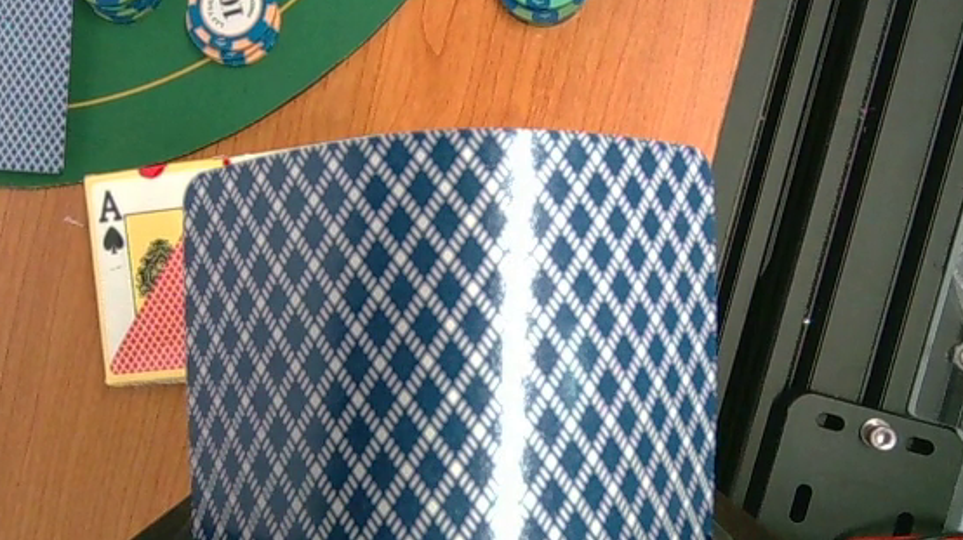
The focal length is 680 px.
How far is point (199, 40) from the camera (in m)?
0.300
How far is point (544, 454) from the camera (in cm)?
6.2
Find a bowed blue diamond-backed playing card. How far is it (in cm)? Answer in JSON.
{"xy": [451, 330], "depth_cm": 6.0}
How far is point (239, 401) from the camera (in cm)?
6.9
